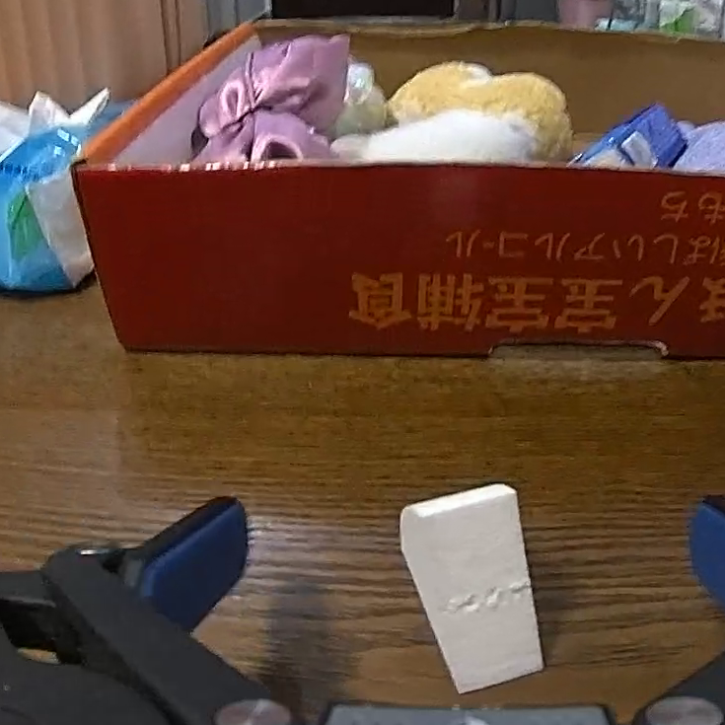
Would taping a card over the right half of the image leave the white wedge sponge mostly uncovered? no
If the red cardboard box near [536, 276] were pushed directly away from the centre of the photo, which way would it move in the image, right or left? right
